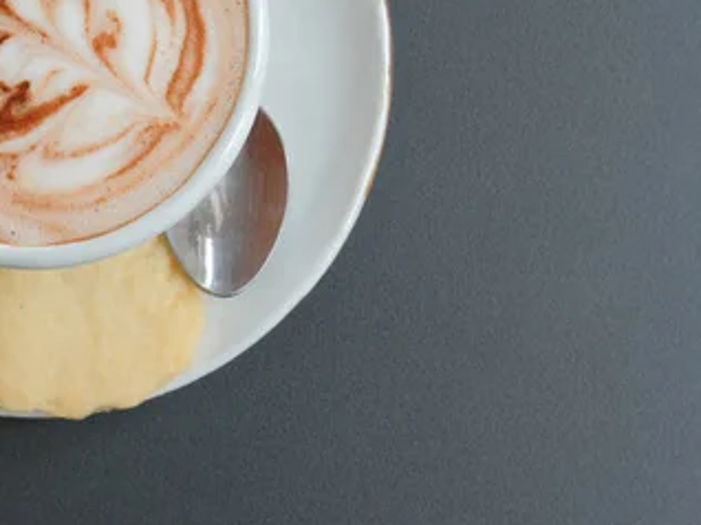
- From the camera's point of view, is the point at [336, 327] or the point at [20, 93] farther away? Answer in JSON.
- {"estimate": "point at [336, 327]"}
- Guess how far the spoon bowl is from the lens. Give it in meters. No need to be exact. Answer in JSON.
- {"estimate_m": 0.44}
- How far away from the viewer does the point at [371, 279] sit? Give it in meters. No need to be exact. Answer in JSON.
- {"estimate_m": 0.48}
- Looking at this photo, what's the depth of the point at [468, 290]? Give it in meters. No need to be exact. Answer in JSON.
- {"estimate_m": 0.48}
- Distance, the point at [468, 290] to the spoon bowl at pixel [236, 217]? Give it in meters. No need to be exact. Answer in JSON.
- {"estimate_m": 0.07}
